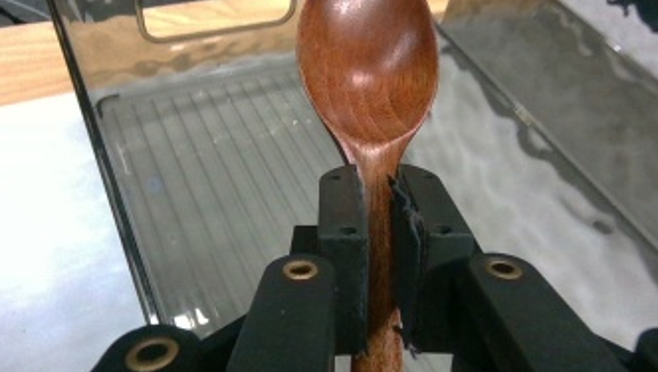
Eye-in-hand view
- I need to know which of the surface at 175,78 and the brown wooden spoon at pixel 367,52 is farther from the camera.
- The surface at 175,78.
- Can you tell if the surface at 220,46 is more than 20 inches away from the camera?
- No.
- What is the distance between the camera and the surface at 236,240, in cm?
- ~19.8 centimetres.
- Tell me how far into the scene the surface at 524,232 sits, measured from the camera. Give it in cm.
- ~23.4 centimetres.
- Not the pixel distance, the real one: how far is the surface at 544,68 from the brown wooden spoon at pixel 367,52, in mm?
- ~192 millimetres.
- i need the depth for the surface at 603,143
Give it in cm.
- ~23.5 centimetres.
